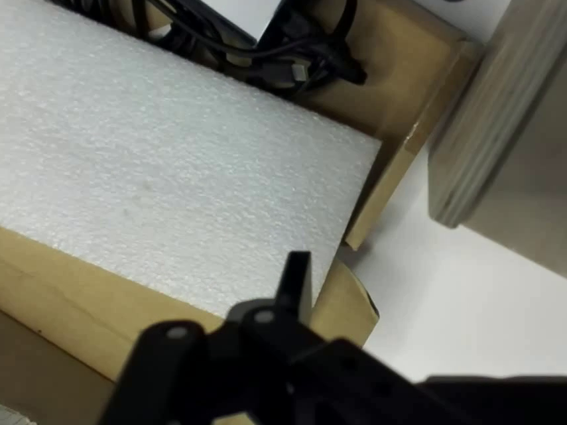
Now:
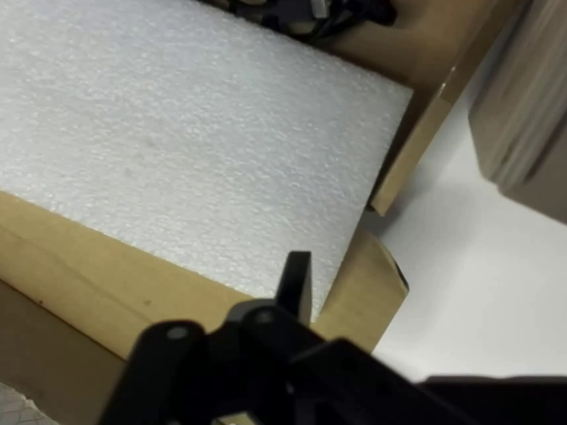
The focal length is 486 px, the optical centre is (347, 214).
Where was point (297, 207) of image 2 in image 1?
[279, 244]
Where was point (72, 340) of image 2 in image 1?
[69, 367]
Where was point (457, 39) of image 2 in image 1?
[419, 95]
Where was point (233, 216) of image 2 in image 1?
[221, 252]
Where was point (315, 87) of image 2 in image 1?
[296, 138]
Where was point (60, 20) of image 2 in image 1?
[66, 77]
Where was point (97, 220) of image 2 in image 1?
[96, 256]
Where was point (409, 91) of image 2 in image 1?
[378, 142]
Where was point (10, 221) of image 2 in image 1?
[12, 256]
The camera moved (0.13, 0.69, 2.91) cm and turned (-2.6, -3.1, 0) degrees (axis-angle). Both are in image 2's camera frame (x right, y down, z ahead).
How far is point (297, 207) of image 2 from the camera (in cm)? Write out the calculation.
Match in image 1: (279, 244)
Lens distortion: small
Corrected for the turn = (279, 244) rotated by (2.6, 3.1, 0) degrees = (306, 222)
Parallax in y = 222 - 207 = 15 px
Pixels from centre = 222 - 214 = 8 px
Depth = (focal length * move down - pixels from centre * move ahead) / parallax = (486 * 0.69 - 8 * 2.91) / 15 = (335.34 - 23.28) / 15 = 312.06 / 15 = 20.8 cm
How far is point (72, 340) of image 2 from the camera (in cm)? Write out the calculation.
Match in image 1: (69, 367)
Lens distortion: small
Corrected for the turn = (69, 367) rotated by (2.6, 3.1, 0) degrees = (106, 339)
Parallax in x = 106 - 72 = 34 px
Pixels from centre = 106 - 347 = -241 px
Depth = (focal length * move right - pixels from centre * move ahead) / parallax = (486 * 0.13 - (-241) * 2.91) / 34 = (63.18 - (-701.31)) / 34 = 764.49 / 34 = 22.5 cm
